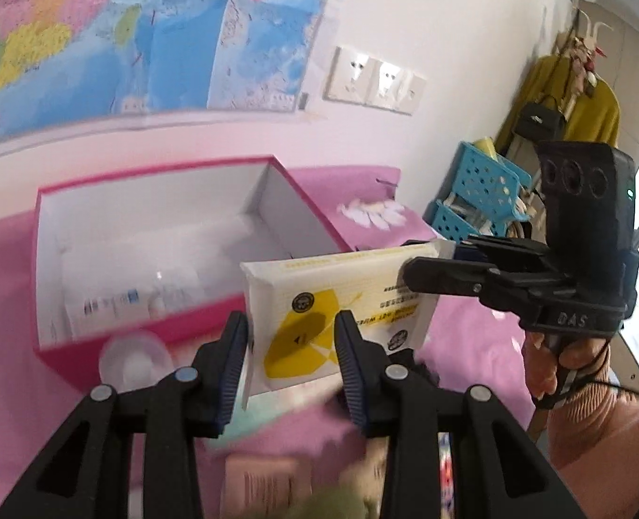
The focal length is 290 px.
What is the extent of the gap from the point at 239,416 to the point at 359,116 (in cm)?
47.0

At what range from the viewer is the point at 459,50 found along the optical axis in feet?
1.535

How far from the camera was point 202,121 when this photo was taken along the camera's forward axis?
0.302 metres

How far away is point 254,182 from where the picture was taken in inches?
14.05

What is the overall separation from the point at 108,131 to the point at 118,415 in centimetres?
30.8

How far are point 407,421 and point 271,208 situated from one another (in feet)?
1.111

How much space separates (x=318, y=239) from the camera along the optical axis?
1.029ft

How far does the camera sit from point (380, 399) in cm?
7.5

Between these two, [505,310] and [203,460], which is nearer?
[505,310]

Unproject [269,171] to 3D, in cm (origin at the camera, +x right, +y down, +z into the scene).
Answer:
(-6.2, -11.1, 35.2)

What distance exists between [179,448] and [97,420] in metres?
0.025

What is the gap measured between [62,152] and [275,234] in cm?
29.1

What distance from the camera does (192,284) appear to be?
283 mm

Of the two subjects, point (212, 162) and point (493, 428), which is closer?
point (493, 428)

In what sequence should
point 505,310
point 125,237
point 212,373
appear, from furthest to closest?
1. point 125,237
2. point 505,310
3. point 212,373

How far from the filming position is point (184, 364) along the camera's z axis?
0.613ft

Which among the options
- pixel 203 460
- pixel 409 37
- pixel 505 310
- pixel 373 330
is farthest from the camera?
pixel 409 37

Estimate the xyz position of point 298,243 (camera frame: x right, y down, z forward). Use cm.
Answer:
(-2.5, -2.0, 34.3)

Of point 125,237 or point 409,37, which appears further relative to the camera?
point 409,37

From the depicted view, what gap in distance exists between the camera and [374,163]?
1.880 feet

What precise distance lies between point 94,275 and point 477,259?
0.351 metres

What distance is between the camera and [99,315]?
0.213 m

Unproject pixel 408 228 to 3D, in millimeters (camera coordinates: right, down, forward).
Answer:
(167, -57, 525)
